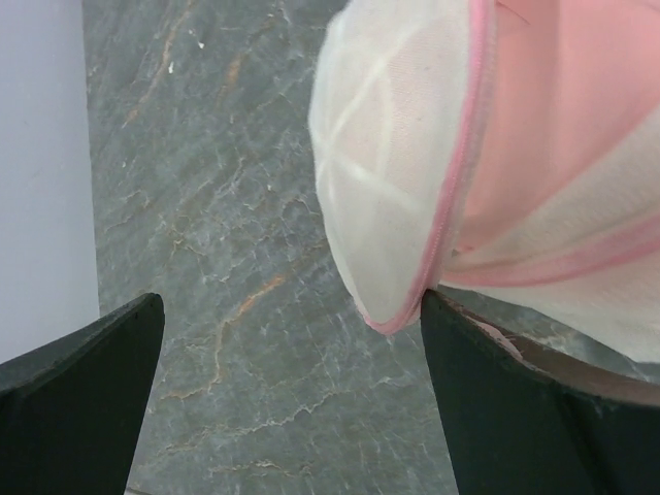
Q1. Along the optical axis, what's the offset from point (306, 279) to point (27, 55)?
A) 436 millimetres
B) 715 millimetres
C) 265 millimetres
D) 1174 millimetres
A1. C

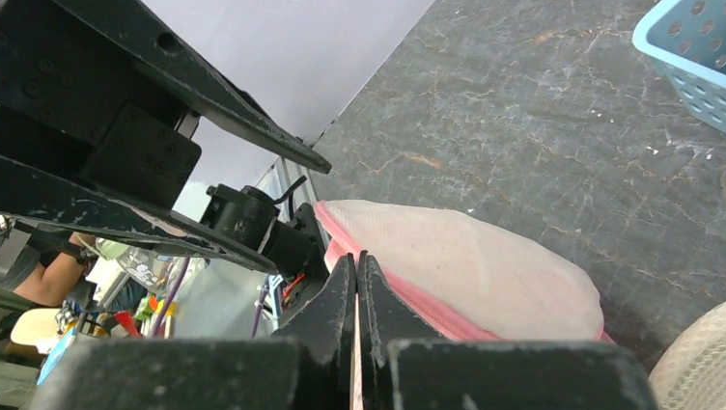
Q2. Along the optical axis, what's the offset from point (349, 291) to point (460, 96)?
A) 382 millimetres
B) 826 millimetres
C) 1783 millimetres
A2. A

